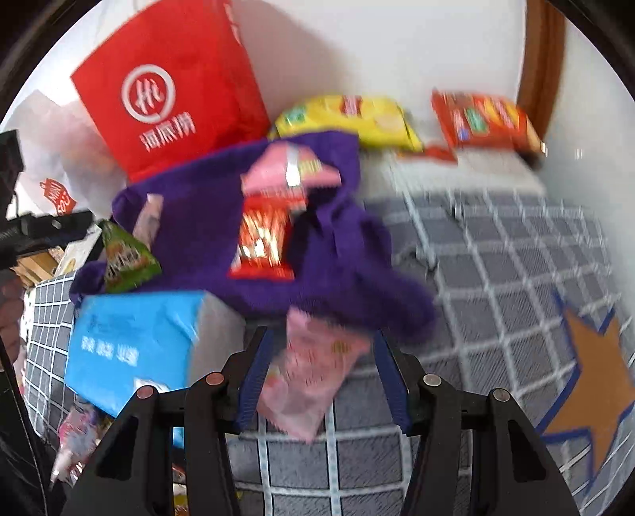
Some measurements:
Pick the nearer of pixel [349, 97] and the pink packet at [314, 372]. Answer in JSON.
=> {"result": "pink packet at [314, 372]"}
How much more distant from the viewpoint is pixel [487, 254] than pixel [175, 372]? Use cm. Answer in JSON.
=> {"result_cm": 7.1}
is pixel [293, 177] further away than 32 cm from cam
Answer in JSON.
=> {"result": false}
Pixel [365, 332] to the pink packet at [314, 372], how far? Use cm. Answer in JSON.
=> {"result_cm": 4.0}
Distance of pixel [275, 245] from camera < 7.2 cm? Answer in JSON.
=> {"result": false}
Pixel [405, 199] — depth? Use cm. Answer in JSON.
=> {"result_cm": 20.6}
